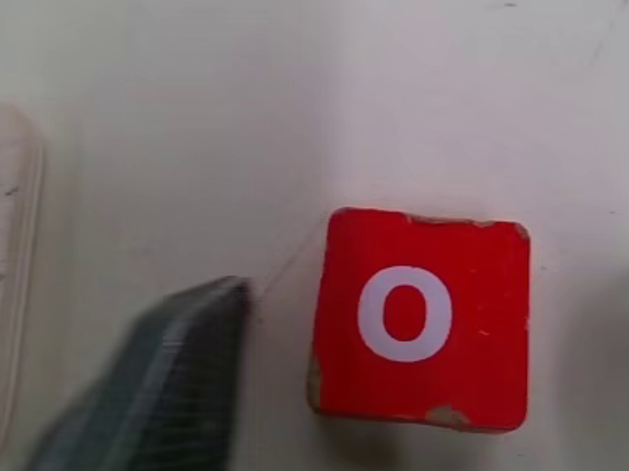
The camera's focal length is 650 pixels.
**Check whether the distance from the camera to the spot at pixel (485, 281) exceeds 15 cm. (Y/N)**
N

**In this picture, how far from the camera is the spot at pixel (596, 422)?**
roughly 9.6 cm

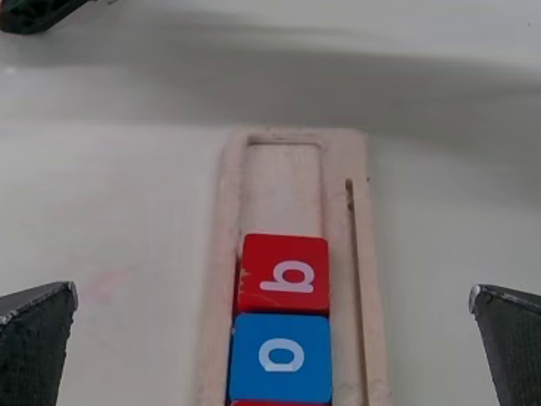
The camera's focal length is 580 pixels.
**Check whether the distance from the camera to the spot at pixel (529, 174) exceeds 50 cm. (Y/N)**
N

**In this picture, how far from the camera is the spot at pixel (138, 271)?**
roughly 21.2 cm

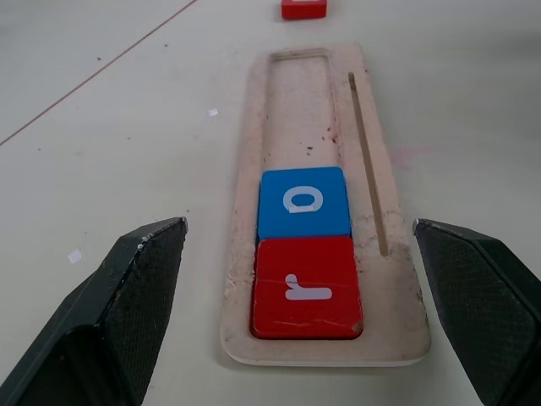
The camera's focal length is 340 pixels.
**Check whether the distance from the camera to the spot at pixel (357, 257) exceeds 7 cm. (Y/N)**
Y

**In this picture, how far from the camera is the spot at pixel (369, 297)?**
roughly 9.7 cm

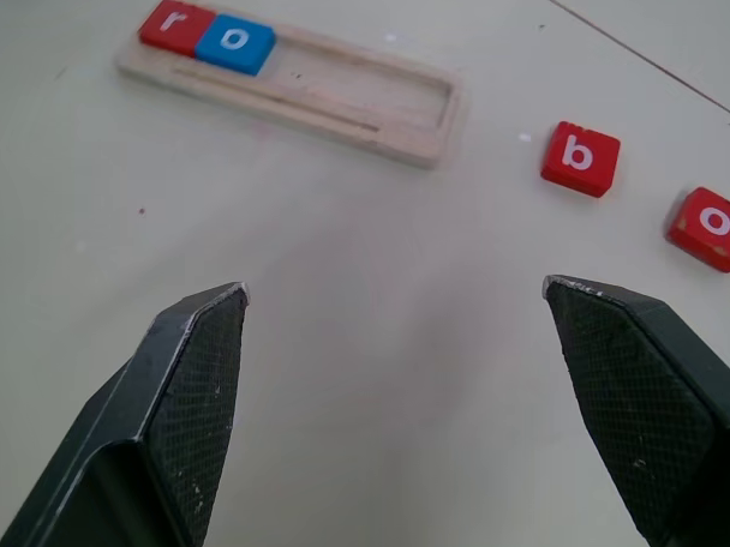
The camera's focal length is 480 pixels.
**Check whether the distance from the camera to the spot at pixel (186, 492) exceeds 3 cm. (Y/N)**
Y

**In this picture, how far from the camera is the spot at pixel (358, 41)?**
roughly 26.2 cm

